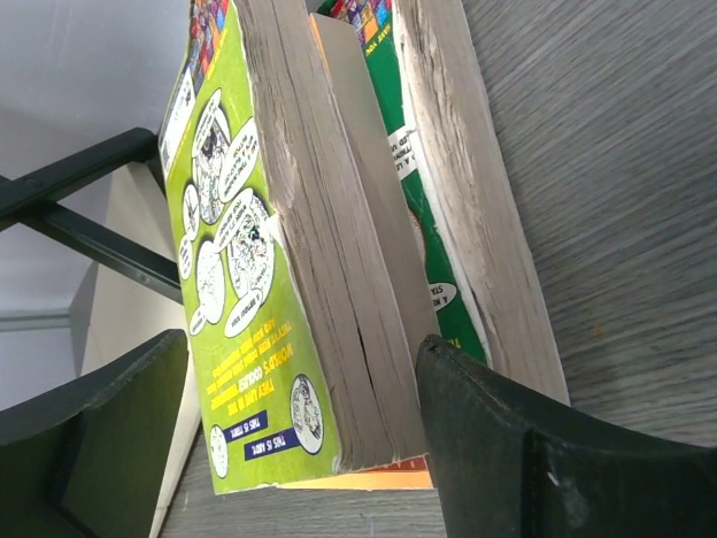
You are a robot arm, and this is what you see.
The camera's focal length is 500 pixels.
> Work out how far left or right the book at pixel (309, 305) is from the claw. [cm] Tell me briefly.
0.3cm to the right or so.
